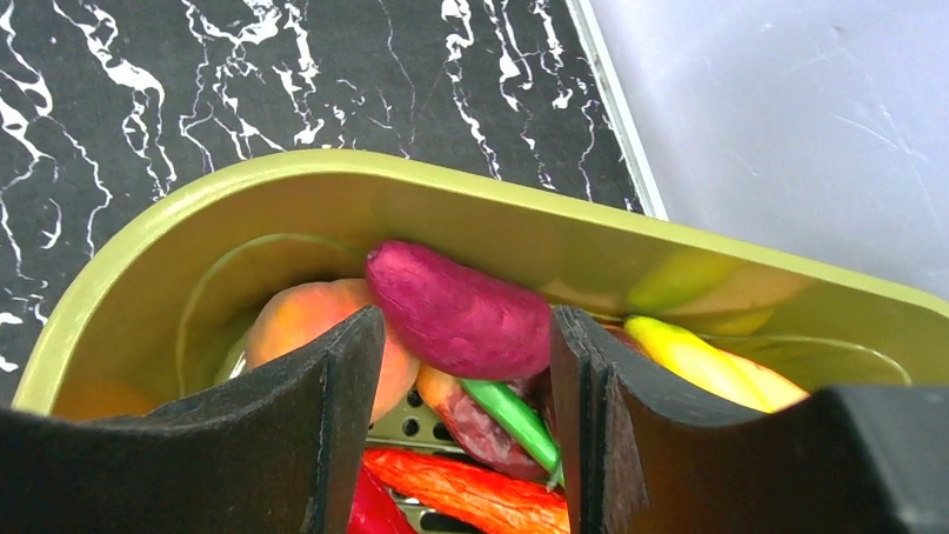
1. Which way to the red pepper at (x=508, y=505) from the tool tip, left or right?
Confirmed: right.
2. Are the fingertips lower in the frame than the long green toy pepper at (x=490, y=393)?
No.
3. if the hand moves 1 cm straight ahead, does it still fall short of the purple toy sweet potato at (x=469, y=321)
Yes.
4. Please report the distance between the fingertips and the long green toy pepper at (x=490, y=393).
Roughly 11.9 cm.
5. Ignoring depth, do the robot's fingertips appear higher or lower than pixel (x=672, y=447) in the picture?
In the picture, the robot's fingertips appear higher than pixel (x=672, y=447).
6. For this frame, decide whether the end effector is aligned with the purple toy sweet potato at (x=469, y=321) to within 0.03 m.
No.
